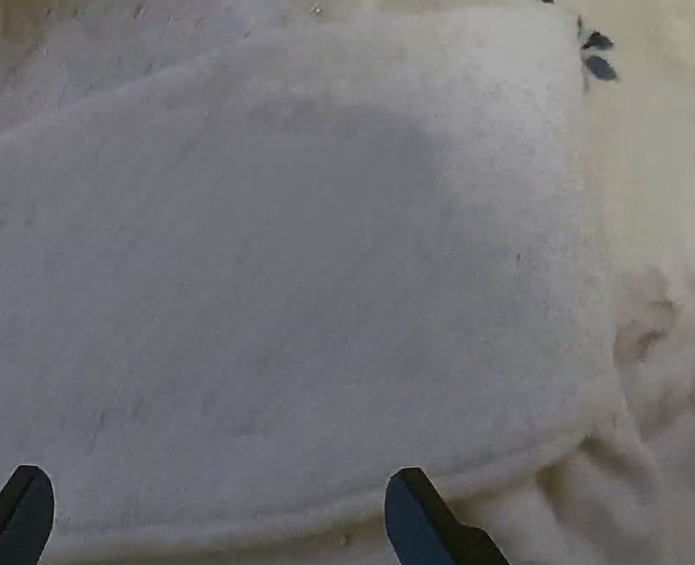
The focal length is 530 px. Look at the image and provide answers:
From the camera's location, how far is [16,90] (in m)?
0.159

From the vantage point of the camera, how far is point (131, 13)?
0.173m

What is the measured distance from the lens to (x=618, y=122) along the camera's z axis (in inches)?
8.39

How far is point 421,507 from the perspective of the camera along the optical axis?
92mm

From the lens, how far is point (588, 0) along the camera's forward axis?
0.230 m

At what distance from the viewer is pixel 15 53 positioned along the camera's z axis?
0.161 m

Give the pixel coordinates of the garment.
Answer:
(187, 285)
